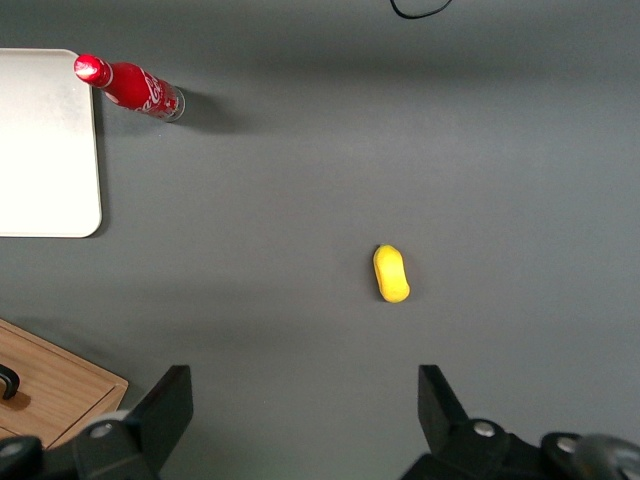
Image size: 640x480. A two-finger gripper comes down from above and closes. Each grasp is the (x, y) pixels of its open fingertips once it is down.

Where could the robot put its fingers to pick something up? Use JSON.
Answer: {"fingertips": [[369, 277], [408, 268]]}

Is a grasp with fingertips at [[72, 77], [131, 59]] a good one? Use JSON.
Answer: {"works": true}

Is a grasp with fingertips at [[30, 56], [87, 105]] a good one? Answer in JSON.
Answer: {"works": false, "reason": "misses"}

